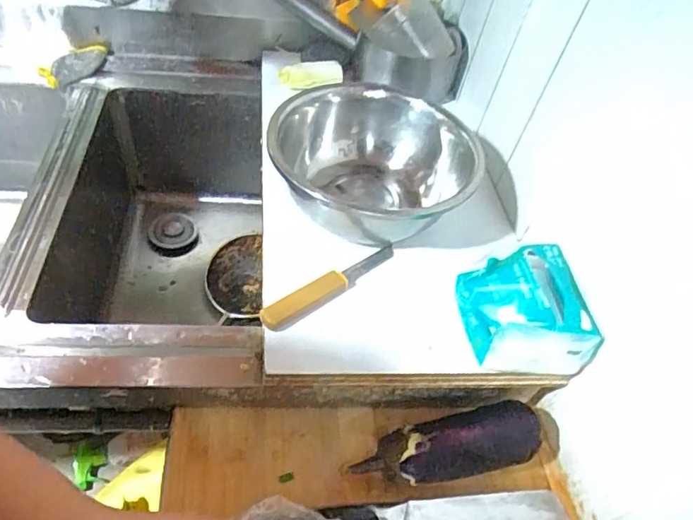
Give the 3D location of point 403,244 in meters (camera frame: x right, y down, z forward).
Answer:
(0.063, -0.017, 0.594)

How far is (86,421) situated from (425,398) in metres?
0.442

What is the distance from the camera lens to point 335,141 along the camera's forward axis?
645mm

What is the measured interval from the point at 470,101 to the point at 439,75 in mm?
60

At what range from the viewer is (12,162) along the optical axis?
2.789ft

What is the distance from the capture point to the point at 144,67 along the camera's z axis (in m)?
0.835

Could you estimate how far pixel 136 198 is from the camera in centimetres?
91.5

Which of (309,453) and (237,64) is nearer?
(309,453)

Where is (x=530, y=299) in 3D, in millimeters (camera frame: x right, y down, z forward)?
(167, 36, 487)

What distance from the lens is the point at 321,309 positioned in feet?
1.704

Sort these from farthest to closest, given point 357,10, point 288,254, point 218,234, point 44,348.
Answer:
1. point 218,234
2. point 357,10
3. point 288,254
4. point 44,348

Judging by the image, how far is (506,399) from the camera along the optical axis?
1.781 ft

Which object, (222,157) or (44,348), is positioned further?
(222,157)

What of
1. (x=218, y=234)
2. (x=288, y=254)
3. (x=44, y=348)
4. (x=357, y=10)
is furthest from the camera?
(x=218, y=234)

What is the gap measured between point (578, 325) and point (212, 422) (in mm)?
356

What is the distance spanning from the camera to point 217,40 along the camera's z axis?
2.717ft

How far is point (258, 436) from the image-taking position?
0.509m

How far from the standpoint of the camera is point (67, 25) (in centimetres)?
78.9

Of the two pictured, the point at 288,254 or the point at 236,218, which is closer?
the point at 288,254

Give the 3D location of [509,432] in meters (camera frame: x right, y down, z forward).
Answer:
(0.146, 0.155, 0.482)

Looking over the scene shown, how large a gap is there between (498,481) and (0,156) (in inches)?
35.49

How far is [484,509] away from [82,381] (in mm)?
393

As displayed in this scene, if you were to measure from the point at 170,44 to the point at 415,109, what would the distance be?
0.450 meters
